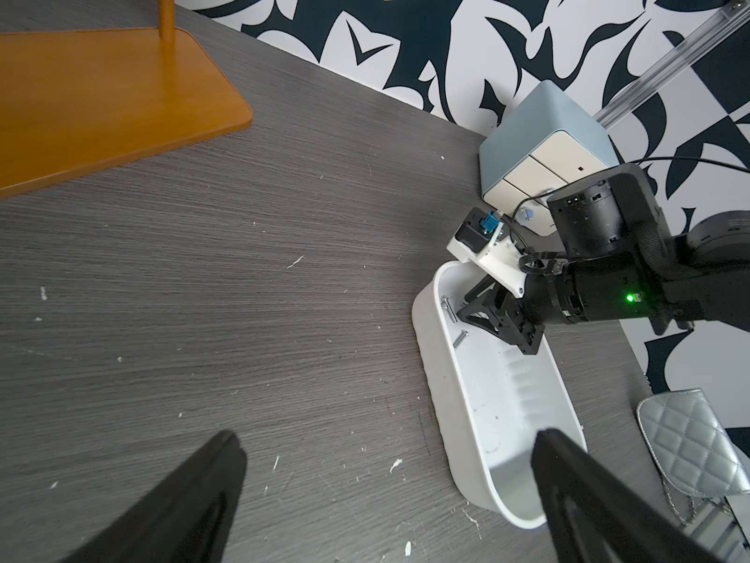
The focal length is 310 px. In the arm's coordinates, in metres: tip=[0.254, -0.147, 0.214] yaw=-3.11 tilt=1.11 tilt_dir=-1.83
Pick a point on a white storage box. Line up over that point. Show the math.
White storage box: at (498, 391)
Going straight down, the gripper lands at: (252, 471)
Offset right in the picture: about 0.281 m
Offset up in the picture: about 0.085 m
Picture right, in the arm's axes = (cos(yaw), sin(yaw)) = (cos(-3.11), sin(-3.11)) = (-1.000, -0.032)
Picture up, in the arm's axes = (-sin(yaw), cos(yaw)) = (0.032, -1.000)
Move = offset right * picture right + offset up * picture up = 0.281 * (-1.000, -0.032) + 0.085 * (0.032, -1.000) = (-0.278, -0.094) m
Goal = tip + move = (0.254, -0.147) + (-0.278, -0.094) = (-0.024, -0.241) m
Distance to move = sqrt((-0.278)^2 + (-0.094)^2) = 0.293 m
Lined up already (within 0.02 m)? 0.293 >= 0.02, so no
